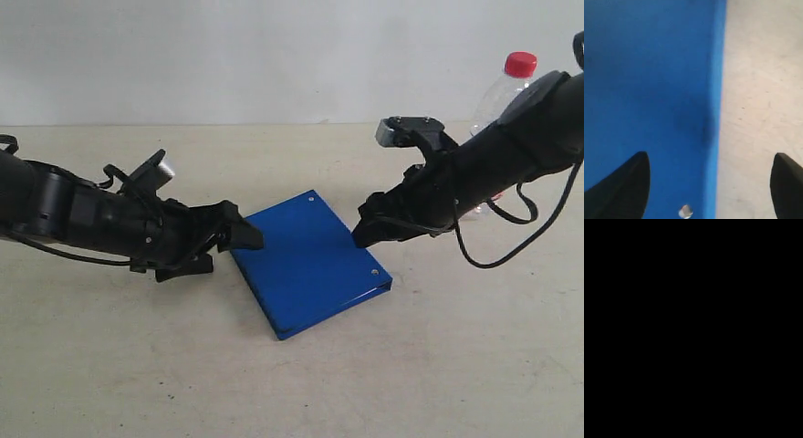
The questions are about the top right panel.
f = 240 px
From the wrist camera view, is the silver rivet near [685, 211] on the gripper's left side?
yes
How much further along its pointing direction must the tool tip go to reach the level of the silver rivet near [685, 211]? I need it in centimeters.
About 2.3 centimeters, forward only.
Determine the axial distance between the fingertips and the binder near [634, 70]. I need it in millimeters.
Around 89 millimeters forward.
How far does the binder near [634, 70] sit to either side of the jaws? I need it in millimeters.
About 60 millimeters to the left, I think.
